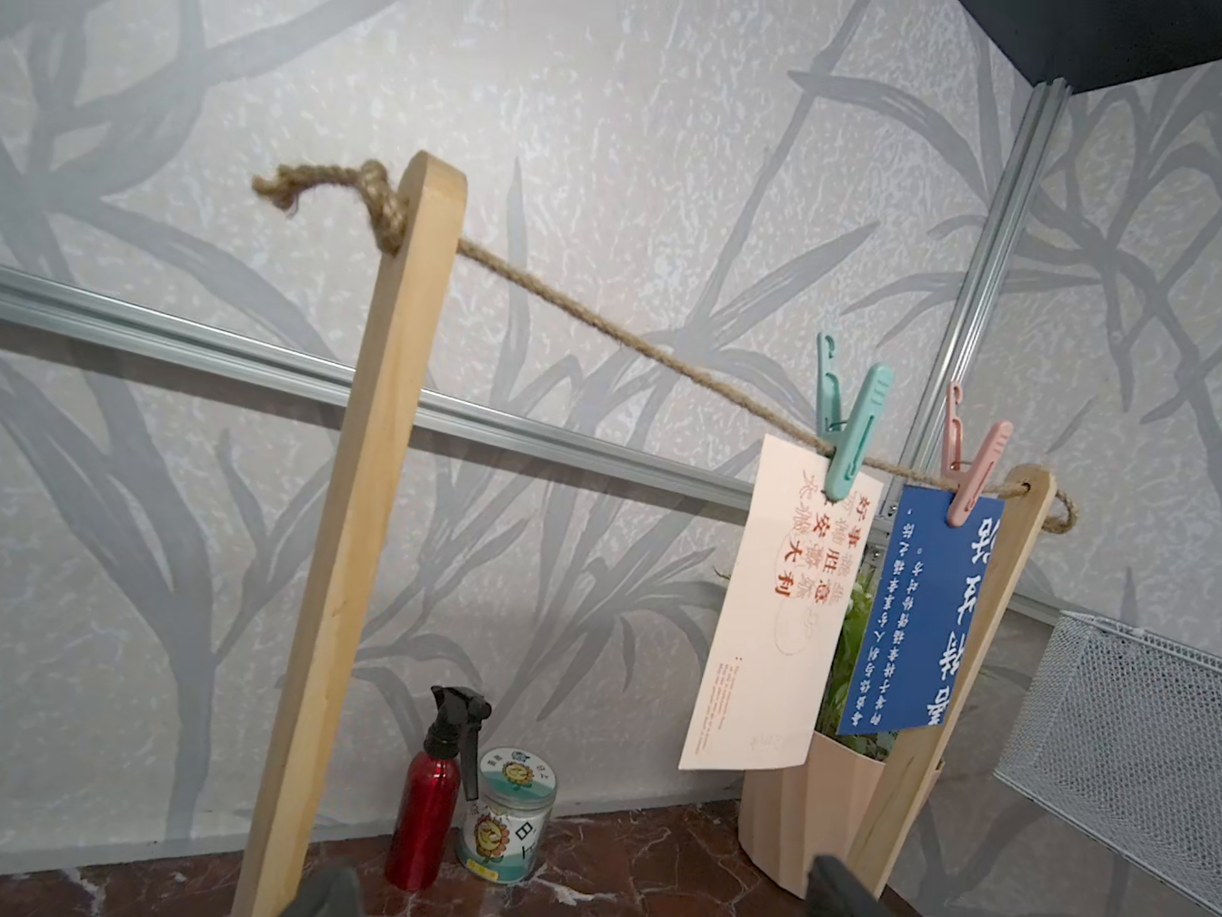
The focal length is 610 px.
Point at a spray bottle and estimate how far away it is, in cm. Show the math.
Position in the image: (431, 783)
Endpoints: (407, 890), (465, 688)
Span in the image = sqrt((465 - 407)^2 + (890 - 688)^2) = 210 px
Physical span ≈ 18.5 cm
Depth = focal length * physical span / span in the image = 610 * 18.5 / 210 = 53.7 cm
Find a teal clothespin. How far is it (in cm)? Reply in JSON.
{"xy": [849, 435], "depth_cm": 27.5}
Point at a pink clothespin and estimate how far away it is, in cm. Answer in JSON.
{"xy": [970, 477], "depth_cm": 34.4}
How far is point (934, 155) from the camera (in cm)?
73.8
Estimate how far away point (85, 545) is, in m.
0.45
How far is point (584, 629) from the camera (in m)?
0.70
